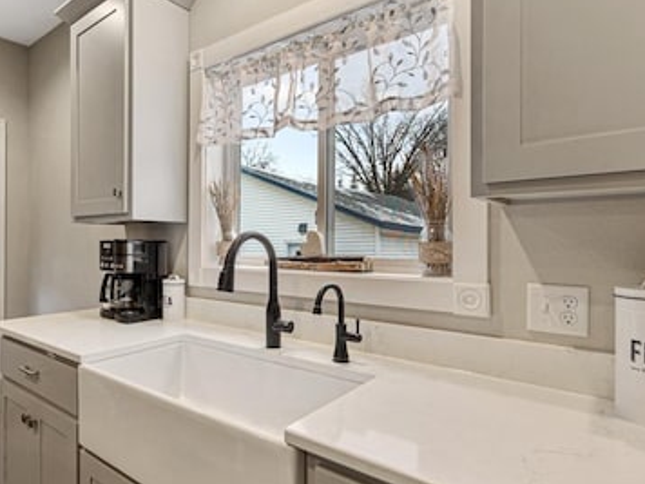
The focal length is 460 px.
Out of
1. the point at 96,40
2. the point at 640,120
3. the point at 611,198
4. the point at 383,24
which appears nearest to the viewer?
the point at 640,120

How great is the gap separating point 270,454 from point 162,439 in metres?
0.37

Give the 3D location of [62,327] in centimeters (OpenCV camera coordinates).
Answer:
(-108, 36, 176)

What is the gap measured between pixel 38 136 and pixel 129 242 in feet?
5.67

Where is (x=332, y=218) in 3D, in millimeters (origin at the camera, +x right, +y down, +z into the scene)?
(17, -95, 1847)

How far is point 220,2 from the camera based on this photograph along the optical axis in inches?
76.7

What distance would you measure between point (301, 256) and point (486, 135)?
0.91 metres

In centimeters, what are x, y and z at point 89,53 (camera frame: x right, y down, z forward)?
(-110, -89, 197)

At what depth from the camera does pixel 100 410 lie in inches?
51.2

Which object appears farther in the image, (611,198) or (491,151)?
(611,198)

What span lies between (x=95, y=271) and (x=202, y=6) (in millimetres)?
1623

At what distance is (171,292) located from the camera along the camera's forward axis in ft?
6.58

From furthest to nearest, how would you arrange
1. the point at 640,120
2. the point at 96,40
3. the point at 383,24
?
the point at 96,40 > the point at 383,24 > the point at 640,120

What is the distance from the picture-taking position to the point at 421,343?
146cm

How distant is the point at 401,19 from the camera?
1497mm

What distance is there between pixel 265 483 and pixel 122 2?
1.91 m

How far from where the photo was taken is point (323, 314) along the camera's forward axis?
1.65 meters

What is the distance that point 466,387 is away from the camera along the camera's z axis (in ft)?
4.16

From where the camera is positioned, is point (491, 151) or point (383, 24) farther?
point (383, 24)

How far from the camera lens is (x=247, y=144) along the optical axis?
206cm

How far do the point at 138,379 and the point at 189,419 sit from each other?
590 millimetres

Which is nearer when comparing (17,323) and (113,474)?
(113,474)

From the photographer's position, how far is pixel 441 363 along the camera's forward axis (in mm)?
1426
